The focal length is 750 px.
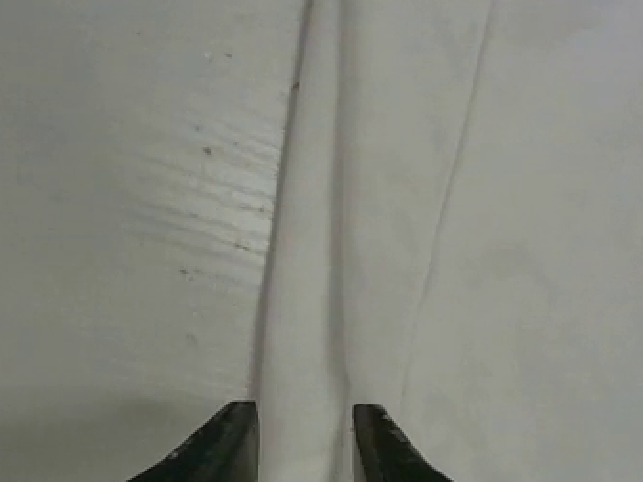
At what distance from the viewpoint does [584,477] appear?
0.729 ft

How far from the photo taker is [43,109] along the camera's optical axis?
0.172 metres

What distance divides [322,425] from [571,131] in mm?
113

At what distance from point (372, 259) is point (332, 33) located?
5.9 cm

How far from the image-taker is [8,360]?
16.6 centimetres

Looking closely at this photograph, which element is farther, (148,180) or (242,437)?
(148,180)

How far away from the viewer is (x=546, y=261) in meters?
0.220

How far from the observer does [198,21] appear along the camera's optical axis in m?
0.186

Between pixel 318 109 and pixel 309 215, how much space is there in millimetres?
27

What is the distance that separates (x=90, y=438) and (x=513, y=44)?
0.156m

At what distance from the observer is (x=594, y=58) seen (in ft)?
0.749

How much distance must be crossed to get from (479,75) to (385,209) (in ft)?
0.155

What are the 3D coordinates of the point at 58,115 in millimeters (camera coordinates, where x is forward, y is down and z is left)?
(173, -28, 59)

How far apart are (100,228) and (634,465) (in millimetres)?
177

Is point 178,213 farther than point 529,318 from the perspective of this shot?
No

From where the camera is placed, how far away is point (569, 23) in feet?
0.740

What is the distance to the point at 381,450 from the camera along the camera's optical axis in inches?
4.36

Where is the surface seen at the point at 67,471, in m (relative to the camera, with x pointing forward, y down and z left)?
(0.169, 0.054, 0.059)

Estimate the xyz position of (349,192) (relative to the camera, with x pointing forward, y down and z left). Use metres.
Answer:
(0.198, -0.012, -0.007)

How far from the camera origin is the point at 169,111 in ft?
0.599

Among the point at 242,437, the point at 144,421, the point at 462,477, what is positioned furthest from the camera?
the point at 462,477

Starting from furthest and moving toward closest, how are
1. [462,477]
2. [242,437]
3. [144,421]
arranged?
[462,477]
[144,421]
[242,437]

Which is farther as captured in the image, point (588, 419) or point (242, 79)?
point (588, 419)
